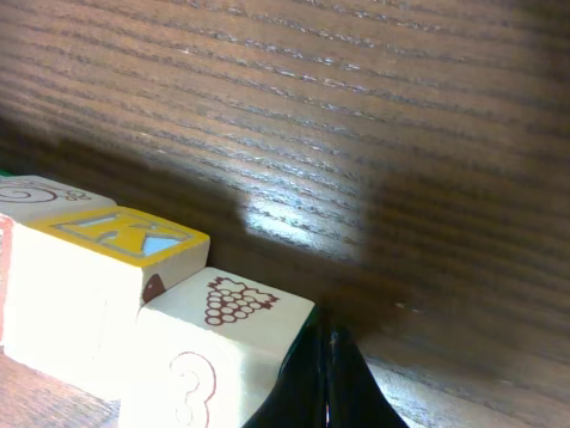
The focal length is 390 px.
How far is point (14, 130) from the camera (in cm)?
10.9
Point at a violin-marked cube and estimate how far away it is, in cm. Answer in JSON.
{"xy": [108, 256], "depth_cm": 7.6}
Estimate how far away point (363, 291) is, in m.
0.10
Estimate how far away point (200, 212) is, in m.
0.10
